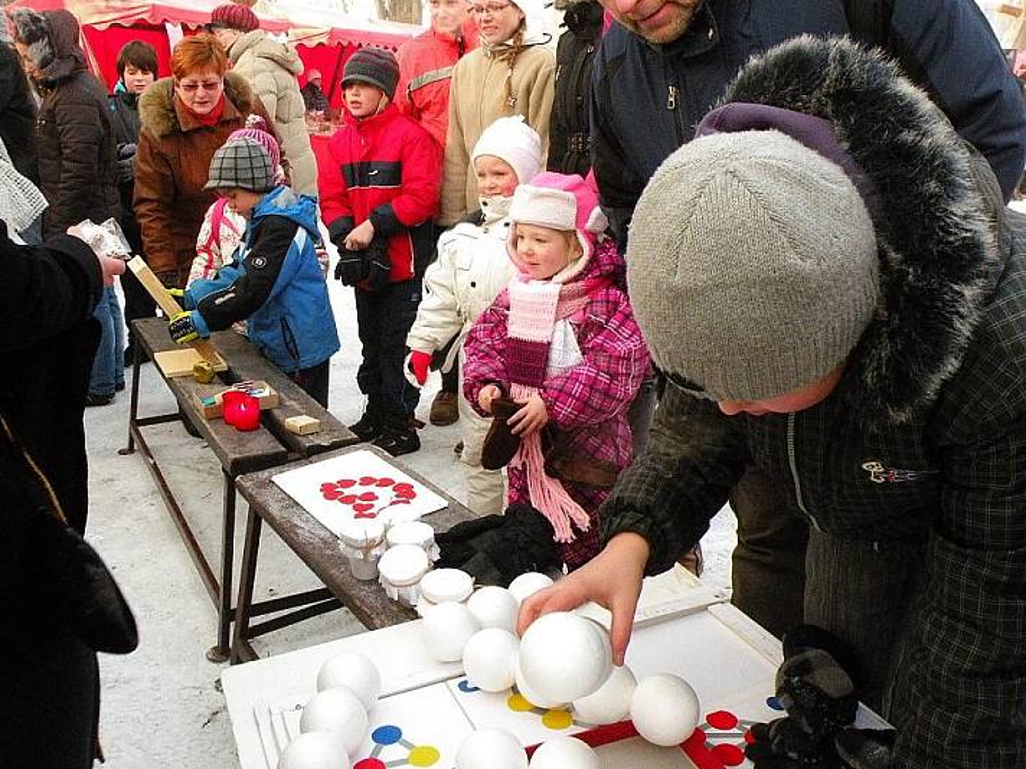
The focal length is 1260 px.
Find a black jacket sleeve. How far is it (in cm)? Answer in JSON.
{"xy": [251, 275], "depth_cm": 288.9}
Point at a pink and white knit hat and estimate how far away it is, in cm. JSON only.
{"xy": [559, 213], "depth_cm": 236.9}
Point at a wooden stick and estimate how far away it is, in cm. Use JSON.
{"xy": [170, 306], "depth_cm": 292.8}
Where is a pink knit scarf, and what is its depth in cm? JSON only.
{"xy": [529, 382], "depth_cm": 241.4}
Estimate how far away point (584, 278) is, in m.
2.412
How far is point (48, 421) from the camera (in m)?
1.660
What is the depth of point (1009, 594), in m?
1.409
